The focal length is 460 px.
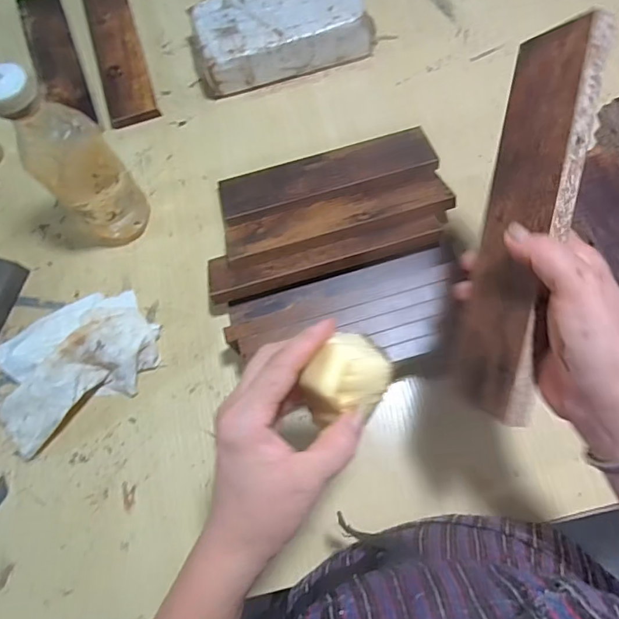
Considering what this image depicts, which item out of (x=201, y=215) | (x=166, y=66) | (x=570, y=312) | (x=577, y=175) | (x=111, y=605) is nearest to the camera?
(x=570, y=312)

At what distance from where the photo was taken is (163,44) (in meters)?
0.615

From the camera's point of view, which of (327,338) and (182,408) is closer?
(327,338)

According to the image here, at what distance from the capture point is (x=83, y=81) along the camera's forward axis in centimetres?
59.2

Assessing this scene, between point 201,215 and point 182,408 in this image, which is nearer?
point 182,408

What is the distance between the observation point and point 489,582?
24.9cm

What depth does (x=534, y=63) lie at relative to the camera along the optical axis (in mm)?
293

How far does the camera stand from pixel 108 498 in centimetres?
46.3

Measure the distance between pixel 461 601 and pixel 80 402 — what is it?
1.267ft

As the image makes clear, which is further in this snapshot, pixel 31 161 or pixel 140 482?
pixel 140 482

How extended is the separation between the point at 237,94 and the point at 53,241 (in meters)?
0.287

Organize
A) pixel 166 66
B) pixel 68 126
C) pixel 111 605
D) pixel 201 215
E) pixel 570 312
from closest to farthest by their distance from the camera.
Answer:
pixel 570 312
pixel 68 126
pixel 111 605
pixel 201 215
pixel 166 66

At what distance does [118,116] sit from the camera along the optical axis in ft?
1.878

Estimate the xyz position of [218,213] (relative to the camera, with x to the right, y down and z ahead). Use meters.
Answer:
(-0.104, -0.112, 0.540)

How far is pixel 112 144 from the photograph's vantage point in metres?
0.563

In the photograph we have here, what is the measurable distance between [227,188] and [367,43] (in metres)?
0.255

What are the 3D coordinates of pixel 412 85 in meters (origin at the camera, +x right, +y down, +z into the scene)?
(0.130, -0.282, 0.573)

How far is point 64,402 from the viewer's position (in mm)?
457

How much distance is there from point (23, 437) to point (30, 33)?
0.519 metres

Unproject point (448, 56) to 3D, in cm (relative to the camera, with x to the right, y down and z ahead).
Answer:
(17.9, -32.5, 58.2)

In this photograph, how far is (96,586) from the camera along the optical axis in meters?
0.442

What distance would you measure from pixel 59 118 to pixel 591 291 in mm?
417

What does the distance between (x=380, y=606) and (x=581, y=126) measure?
0.950 ft
